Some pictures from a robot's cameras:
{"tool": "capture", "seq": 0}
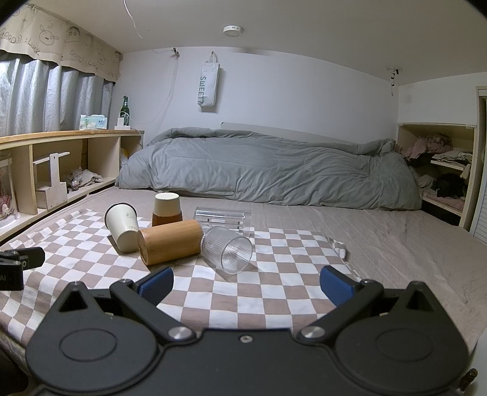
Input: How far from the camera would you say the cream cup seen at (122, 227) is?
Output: roughly 16 inches
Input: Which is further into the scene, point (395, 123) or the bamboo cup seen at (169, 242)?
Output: point (395, 123)
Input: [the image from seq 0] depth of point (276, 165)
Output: roughly 48 inches
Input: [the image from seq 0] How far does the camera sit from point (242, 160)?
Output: roughly 47 inches
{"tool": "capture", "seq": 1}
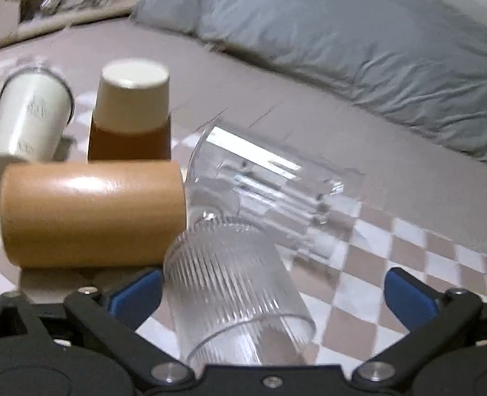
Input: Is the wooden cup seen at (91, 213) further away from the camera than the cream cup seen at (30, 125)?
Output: nope
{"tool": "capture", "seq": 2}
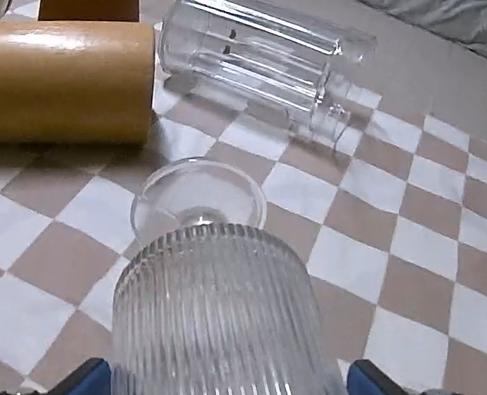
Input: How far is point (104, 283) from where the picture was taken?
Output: roughly 9 inches
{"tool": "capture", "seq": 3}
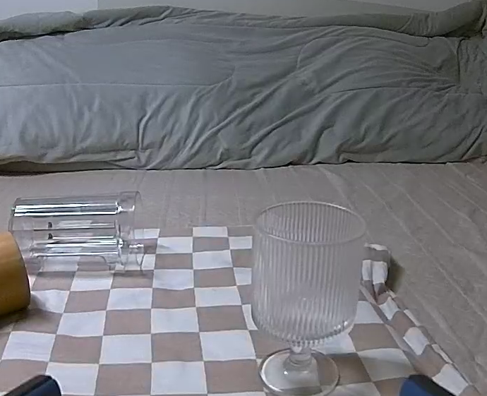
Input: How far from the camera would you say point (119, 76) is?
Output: roughly 46 inches
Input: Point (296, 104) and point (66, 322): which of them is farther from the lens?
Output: point (296, 104)
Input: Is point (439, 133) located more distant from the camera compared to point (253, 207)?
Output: yep
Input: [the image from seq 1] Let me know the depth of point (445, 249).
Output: roughly 13 inches
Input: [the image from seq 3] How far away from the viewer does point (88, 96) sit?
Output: roughly 44 inches
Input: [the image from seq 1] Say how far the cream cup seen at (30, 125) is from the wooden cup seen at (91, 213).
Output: roughly 5 inches
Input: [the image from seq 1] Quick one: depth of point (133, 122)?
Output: roughly 10 inches
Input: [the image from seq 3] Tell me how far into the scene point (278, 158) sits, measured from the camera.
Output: roughly 46 inches
